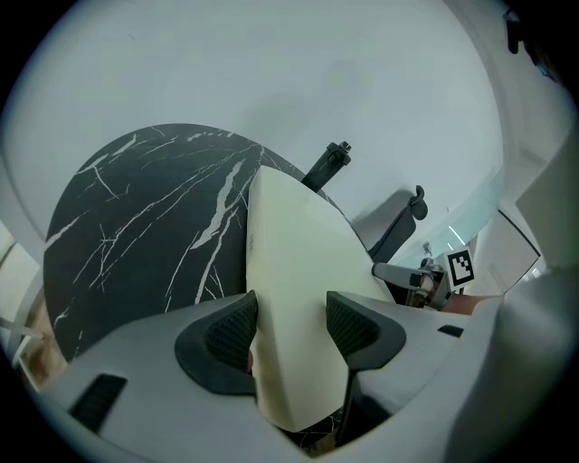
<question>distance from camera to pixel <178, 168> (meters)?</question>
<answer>0.185 m</answer>
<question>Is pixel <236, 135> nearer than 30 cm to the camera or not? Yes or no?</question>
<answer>no</answer>
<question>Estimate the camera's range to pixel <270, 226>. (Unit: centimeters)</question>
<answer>12.0 cm</answer>
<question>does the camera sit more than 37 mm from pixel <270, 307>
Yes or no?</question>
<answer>yes</answer>
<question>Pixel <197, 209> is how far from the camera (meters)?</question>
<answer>0.171 m</answer>
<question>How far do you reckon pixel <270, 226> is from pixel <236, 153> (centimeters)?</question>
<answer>34.6 cm</answer>
